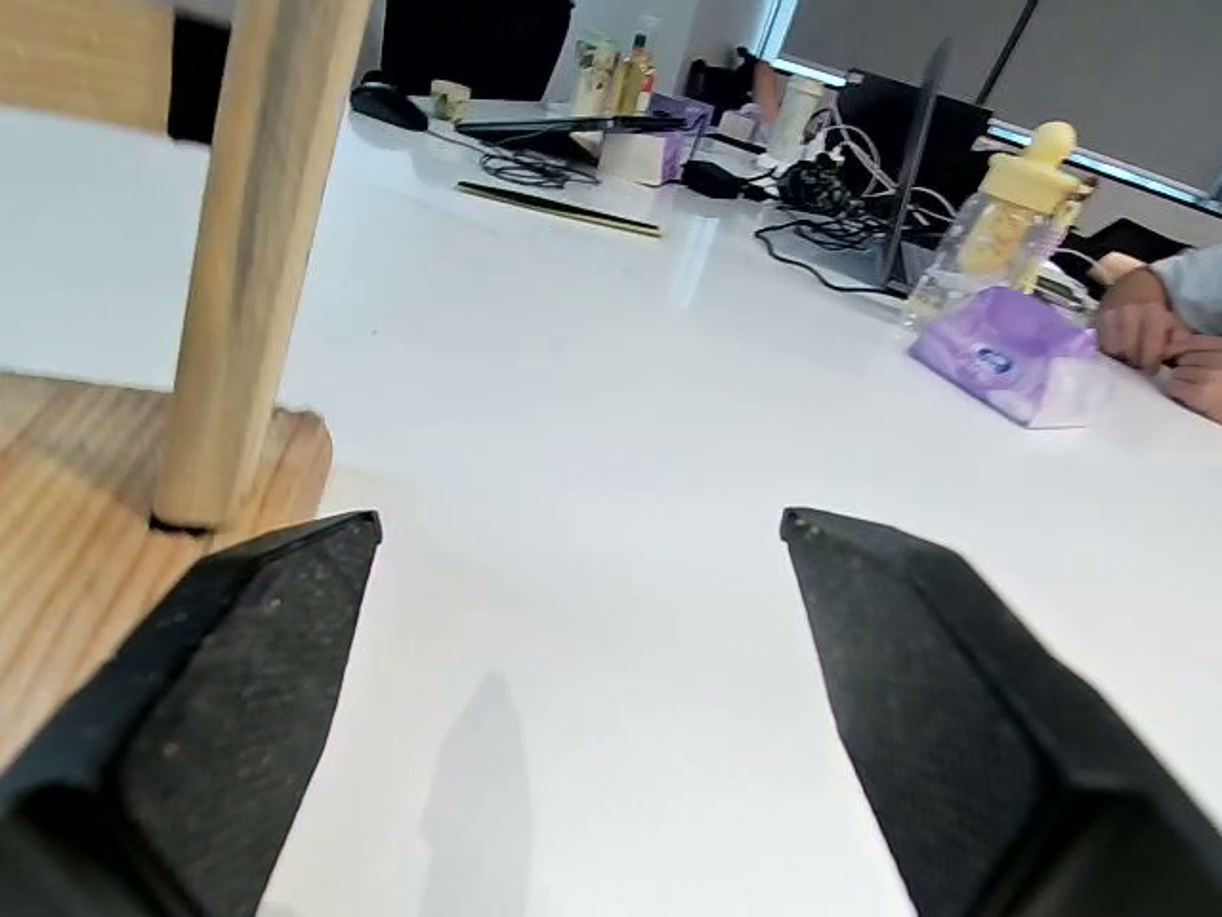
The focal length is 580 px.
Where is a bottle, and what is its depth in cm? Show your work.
Position in the image: (993, 213)
Endpoints: (962, 204), (1046, 257)
Apparent size = √((1046 − 962)² + (257 − 204)²) = 99 px
True size ≈ 8.3 cm
Distance = focal length × true size / apparent size = 580 × 8.3 / 99 = 48.6 cm
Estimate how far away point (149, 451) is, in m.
0.16
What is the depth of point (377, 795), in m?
0.13
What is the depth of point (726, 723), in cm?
16.3
